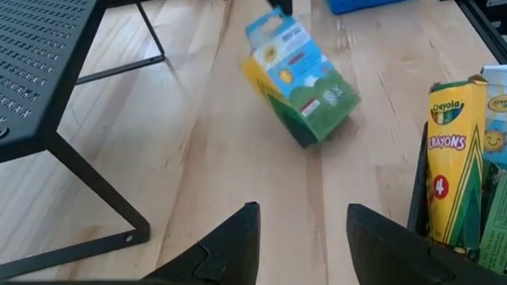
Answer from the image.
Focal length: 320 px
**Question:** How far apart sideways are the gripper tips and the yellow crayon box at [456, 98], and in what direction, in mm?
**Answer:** Lining my fingers up with the yellow crayon box at [456, 98] takes a sideways move of 96 millimeters to the right.

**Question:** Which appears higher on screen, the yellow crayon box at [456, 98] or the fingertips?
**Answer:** The yellow crayon box at [456, 98] is higher in the photo.

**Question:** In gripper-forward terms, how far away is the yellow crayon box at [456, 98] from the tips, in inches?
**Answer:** Along where the gripper points, the separation between its tips and the yellow crayon box at [456, 98] is 3.8 inches.

